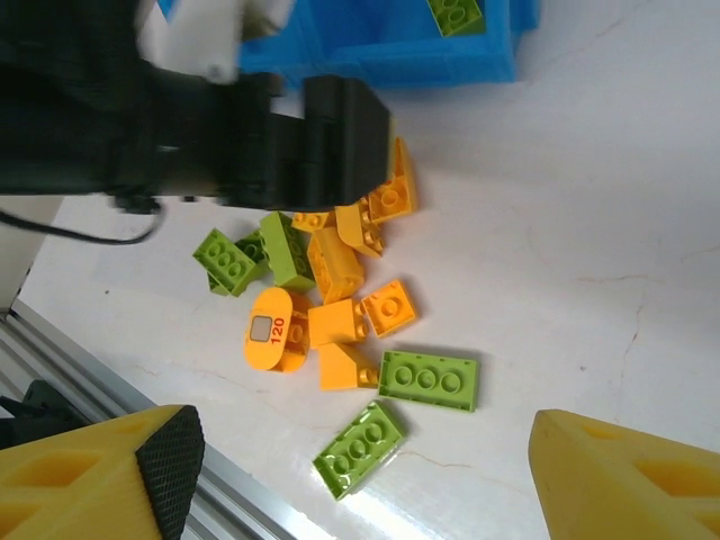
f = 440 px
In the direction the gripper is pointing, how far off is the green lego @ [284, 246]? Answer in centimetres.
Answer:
24.7
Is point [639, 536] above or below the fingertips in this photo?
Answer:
below
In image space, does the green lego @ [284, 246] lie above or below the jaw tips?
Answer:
above
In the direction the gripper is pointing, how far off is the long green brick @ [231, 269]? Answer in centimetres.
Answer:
25.4
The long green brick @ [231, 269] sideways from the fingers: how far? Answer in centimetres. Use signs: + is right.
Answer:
-10.8
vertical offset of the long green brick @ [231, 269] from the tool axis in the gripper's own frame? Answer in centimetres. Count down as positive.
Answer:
9.0
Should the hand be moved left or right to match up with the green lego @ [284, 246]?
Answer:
left
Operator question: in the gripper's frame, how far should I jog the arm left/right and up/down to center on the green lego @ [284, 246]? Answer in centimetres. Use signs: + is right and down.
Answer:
(-6.1, 6.7)
